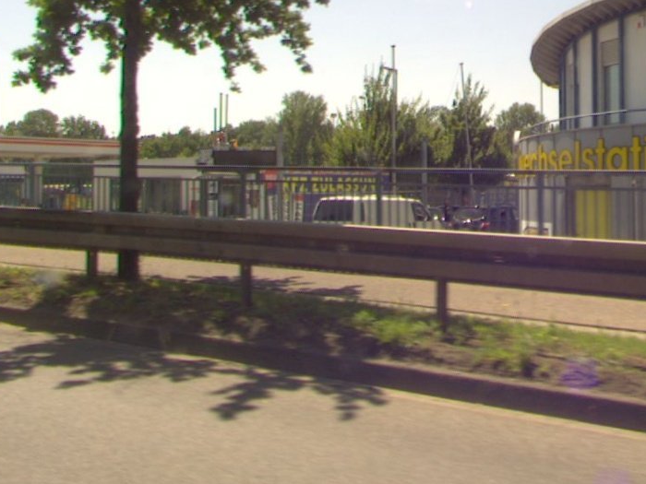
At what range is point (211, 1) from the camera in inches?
431

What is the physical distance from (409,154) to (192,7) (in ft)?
77.0

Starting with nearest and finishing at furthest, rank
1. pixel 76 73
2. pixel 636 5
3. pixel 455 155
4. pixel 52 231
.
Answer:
pixel 52 231, pixel 76 73, pixel 636 5, pixel 455 155

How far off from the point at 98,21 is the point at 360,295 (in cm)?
483

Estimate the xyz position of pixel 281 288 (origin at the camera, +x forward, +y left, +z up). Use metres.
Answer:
(9.74, 0.40, -0.45)

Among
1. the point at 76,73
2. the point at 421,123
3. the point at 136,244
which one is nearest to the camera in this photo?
the point at 136,244

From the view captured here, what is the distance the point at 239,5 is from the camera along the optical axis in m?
9.63

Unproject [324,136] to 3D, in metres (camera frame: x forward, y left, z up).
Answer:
(34.13, -0.10, 3.76)

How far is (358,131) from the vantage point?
3349 cm

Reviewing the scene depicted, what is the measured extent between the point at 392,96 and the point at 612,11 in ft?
46.8

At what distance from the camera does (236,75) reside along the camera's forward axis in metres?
11.4

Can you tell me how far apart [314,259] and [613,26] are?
16008 mm

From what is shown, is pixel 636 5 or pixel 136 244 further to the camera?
pixel 636 5

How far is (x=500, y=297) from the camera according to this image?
878 centimetres

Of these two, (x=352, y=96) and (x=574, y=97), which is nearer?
(x=574, y=97)

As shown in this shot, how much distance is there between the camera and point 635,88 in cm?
1980

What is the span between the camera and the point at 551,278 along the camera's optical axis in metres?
5.62

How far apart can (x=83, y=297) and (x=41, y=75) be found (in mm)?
3476

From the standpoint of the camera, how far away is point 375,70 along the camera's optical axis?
34.9 meters

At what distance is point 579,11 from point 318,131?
52.0ft

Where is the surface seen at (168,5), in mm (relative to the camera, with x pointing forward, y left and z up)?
(11480, 1858, 2798)

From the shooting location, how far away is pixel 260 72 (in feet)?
38.5

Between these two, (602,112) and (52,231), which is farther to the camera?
(602,112)
